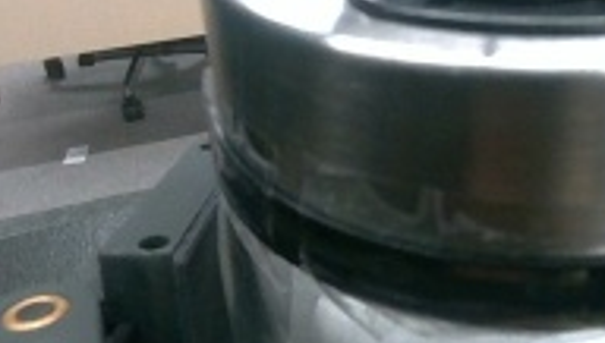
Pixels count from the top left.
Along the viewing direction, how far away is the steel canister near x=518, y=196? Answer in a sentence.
Seen from the camera, the steel canister near x=518, y=196 lies at a depth of 1.9 inches.
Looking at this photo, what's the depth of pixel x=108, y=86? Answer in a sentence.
The estimated depth of pixel x=108, y=86 from the camera is 81.3 inches.
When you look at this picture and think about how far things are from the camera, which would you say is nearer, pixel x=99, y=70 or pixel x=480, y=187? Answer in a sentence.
When pixel x=99, y=70 and pixel x=480, y=187 are compared by distance to the camera, the closer is pixel x=480, y=187.
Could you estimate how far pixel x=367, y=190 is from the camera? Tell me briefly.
Looking through the camera, pixel x=367, y=190 is about 2.1 inches away.
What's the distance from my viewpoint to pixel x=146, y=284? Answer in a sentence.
Relative to the camera, pixel x=146, y=284 sits at a depth of 2.9 inches.
